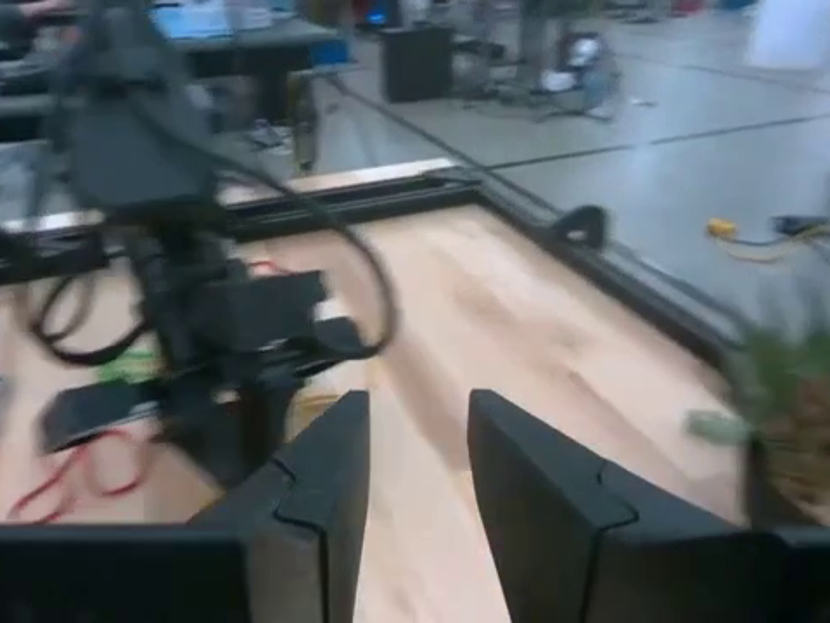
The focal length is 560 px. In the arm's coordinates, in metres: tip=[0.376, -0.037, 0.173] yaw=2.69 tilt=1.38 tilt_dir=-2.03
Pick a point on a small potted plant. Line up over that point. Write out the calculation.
Small potted plant: at (811, 372)
Spot straight below the gripper: below the picture
Gap right in the picture: about 0.196 m
Gap up in the picture: about 0.123 m
Picture right, in the arm's axes = (cos(yaw), sin(yaw)) = (cos(2.69), sin(2.69)) = (-0.900, 0.436)
Picture up, in the arm's axes = (-sin(yaw), cos(yaw)) = (-0.436, -0.900)
Move = gap right * picture right + gap up * picture up = 0.196 * (-0.900, 0.436) + 0.123 * (-0.436, -0.900) = (-0.230, -0.025) m
New position = tip + move = (0.376, -0.037) + (-0.230, -0.025) = (0.146, -0.062) m
Length of the move = sqrt((-0.230)^2 + (-0.025)^2) = 0.231 m
Lined up before the move (within 0.02 m)? 0.231 >= 0.02, so no
